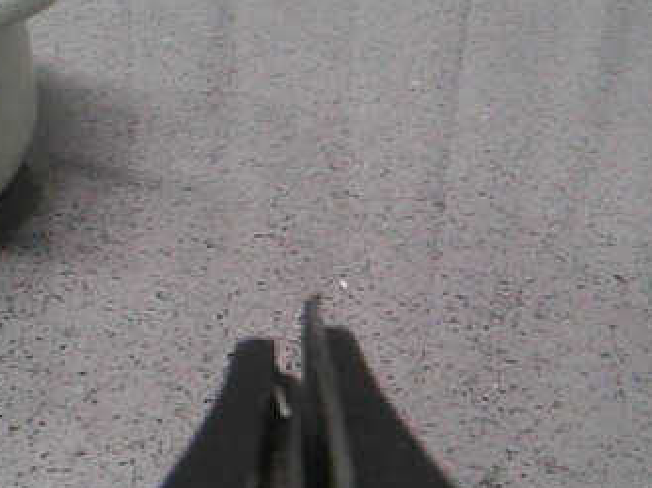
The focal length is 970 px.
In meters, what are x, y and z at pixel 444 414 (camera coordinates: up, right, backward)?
(-0.059, 0.041, -0.353)

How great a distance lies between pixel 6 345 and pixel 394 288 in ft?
0.511

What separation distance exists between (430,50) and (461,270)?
231 mm

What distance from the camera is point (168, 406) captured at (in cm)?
34.6

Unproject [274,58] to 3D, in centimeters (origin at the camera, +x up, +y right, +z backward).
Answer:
(11.4, -3.1, -58.6)

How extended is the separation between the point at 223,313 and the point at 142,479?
8.5cm

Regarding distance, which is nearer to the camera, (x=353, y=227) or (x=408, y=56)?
(x=353, y=227)

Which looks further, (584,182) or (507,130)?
(507,130)

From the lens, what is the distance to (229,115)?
523mm

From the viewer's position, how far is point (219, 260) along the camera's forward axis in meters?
0.416

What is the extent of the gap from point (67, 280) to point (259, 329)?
8.3 centimetres

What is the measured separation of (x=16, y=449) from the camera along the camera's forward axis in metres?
0.326

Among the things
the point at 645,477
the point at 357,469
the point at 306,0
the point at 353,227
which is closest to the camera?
the point at 357,469

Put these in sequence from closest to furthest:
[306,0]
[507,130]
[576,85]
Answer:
[507,130], [576,85], [306,0]

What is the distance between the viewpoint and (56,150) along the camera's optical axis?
0.481m

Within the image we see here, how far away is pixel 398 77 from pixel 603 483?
0.301 m

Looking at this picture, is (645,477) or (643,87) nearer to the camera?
(645,477)

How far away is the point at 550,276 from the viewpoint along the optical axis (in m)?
0.422

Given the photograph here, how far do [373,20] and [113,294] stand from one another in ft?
1.068

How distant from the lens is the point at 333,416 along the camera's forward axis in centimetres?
9.4

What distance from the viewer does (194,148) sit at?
0.491 m

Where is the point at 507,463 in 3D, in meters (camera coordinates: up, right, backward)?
(-0.072, 0.060, -0.337)

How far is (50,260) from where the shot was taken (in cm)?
40.8
